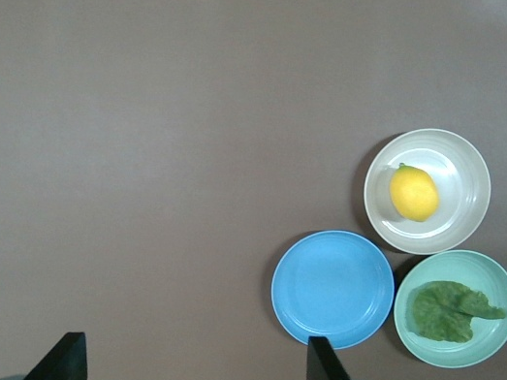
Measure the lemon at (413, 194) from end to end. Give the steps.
Physical size ≈ 7.4 cm
Opposite edges: (406, 217), (422, 169)
Size in pixels = √((422 - 406)² + (217 - 169)²) = 51 px
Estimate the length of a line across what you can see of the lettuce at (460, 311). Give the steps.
Physical size ≈ 15.0 cm
Opposite edges: (412, 311), (505, 311)
Size in pixels = 505 - 412 = 93 px
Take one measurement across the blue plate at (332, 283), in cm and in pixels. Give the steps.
Physical size ≈ 20.0 cm
Opposite edges: (272, 279), (393, 298)
Size in pixels = √((393 - 272)² + (298 - 279)²) = 122 px
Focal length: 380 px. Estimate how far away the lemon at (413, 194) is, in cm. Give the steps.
Depth = focal length × physical size / size in pixels = 380 × 7.4 / 51 = 55.1 cm
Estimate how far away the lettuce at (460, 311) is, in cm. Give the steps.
Depth = focal length × physical size / size in pixels = 380 × 15.0 / 93 = 61.3 cm
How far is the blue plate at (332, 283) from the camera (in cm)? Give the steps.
Depth = focal length × physical size / size in pixels = 380 × 20.0 / 122 = 62.3 cm
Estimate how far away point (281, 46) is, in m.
0.593
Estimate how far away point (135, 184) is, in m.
0.619
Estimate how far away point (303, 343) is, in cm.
63.8
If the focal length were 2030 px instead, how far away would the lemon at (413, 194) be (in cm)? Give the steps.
Depth = focal length × physical size / size in pixels = 2030 × 7.4 / 51 = 294.5 cm
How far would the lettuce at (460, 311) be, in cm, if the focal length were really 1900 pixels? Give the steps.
Depth = focal length × physical size / size in pixels = 1900 × 15.0 / 93 = 306.5 cm
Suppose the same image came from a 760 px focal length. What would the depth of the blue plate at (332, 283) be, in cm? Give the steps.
Depth = focal length × physical size / size in pixels = 760 × 20.0 / 122 = 124.6 cm
